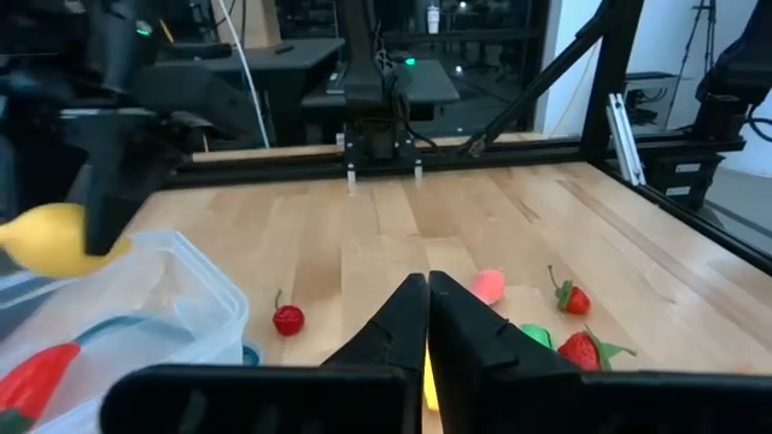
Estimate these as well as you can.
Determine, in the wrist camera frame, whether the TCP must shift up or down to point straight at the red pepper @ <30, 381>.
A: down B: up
A
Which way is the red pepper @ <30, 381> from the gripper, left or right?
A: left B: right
A
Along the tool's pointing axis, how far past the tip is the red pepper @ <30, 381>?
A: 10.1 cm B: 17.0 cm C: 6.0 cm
A
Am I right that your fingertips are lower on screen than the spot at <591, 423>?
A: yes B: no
B
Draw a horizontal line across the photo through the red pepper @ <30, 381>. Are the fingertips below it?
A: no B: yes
A
